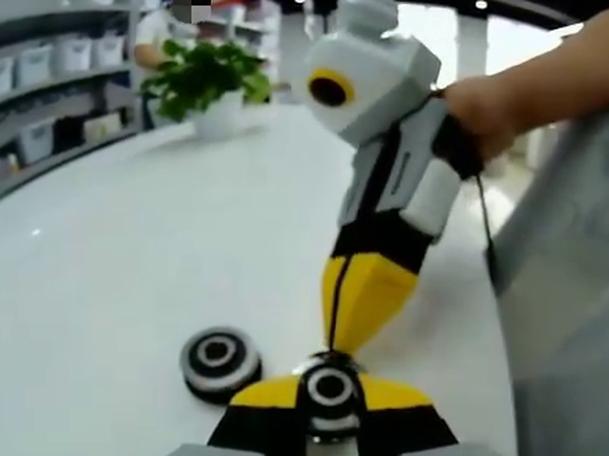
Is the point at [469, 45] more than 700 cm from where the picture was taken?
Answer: nope
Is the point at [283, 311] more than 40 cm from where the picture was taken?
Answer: nope
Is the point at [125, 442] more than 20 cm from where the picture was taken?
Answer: nope
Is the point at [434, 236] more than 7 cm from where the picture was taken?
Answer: yep
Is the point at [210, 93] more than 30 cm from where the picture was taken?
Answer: yep
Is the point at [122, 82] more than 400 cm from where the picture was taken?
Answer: nope
